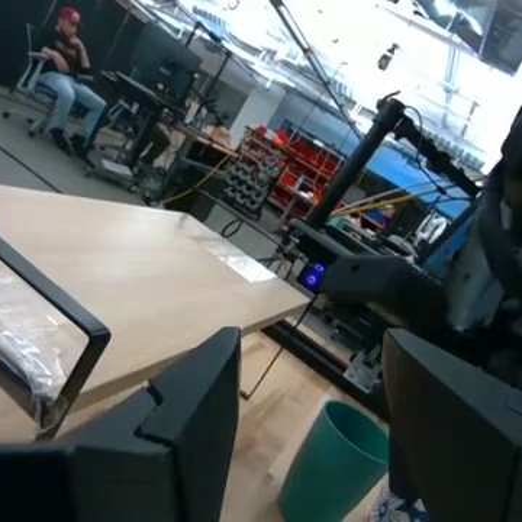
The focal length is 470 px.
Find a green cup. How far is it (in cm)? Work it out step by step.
Location: (342, 456)
Edge pixels: (297, 451), (368, 491)
Span in the image = sqrt((368 - 297)^2 + (491 - 451)^2) = 81 px
Physical span: about 7.0 cm
Distance from the camera = focal length * physical span / span in the image = 470 * 7.0 / 81 = 40.6 cm
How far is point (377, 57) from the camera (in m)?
3.99
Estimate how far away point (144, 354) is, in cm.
25.6
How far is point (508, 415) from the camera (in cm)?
6.5
